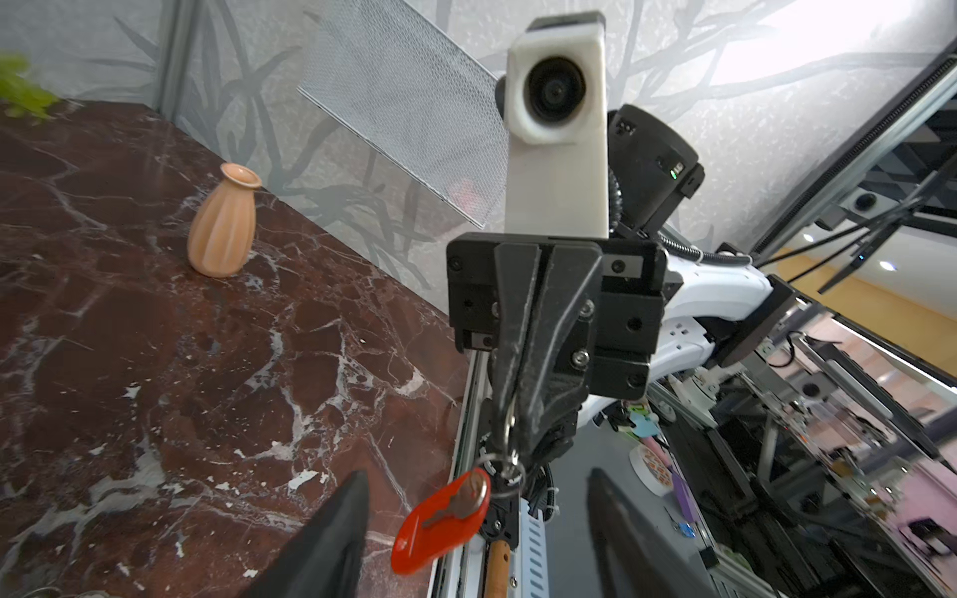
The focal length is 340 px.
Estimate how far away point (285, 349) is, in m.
0.406
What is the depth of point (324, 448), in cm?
35.0
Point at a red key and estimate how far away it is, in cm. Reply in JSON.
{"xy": [440, 522], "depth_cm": 11.2}
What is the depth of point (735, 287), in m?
0.344
